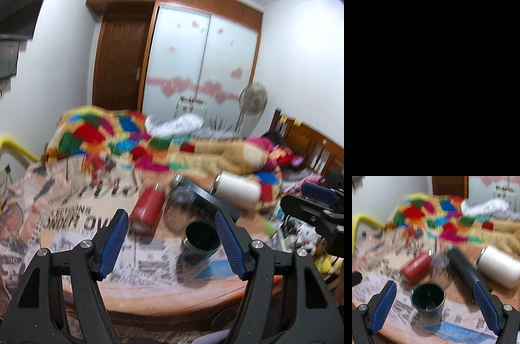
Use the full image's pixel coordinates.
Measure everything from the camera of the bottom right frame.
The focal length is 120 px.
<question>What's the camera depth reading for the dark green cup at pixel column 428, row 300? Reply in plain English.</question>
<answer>The camera sees the dark green cup at pixel column 428, row 300 at a depth of 0.29 m.</answer>
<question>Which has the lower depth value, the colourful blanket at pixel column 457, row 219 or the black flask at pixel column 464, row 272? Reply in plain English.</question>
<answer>When the colourful blanket at pixel column 457, row 219 and the black flask at pixel column 464, row 272 are compared by distance to the camera, the closer is the black flask.</answer>
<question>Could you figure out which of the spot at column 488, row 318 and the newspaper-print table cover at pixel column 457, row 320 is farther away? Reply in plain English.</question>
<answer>Of the spot at column 488, row 318 and the newspaper-print table cover at pixel column 457, row 320, the camera is farther from the newspaper-print table cover at pixel column 457, row 320.</answer>
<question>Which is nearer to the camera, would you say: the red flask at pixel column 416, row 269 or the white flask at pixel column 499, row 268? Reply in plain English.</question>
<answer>Between the red flask at pixel column 416, row 269 and the white flask at pixel column 499, row 268, the lens is nearest to the white flask.</answer>
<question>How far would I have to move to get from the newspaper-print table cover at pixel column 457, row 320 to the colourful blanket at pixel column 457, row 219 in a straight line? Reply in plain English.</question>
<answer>Taking depth into account, the newspaper-print table cover at pixel column 457, row 320 and the colourful blanket at pixel column 457, row 219 are 0.71 m apart.</answer>
